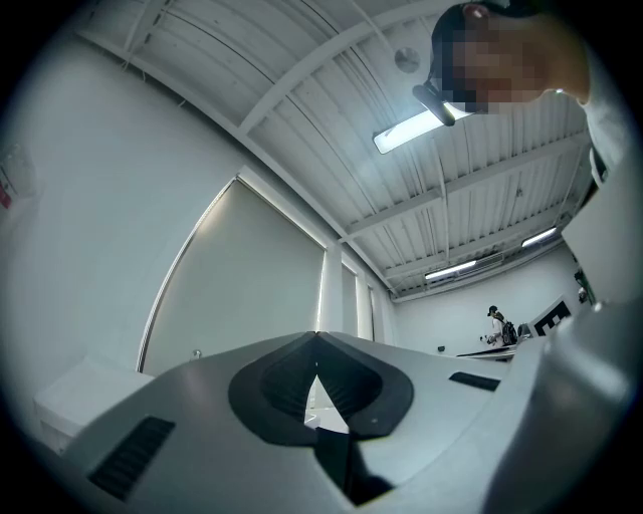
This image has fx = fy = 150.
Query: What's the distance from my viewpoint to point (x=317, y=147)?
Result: 5 ft
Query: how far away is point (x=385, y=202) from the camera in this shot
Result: 6 ft
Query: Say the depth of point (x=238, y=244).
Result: 4 ft
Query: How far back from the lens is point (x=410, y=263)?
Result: 10 ft
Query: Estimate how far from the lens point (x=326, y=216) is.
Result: 6 ft
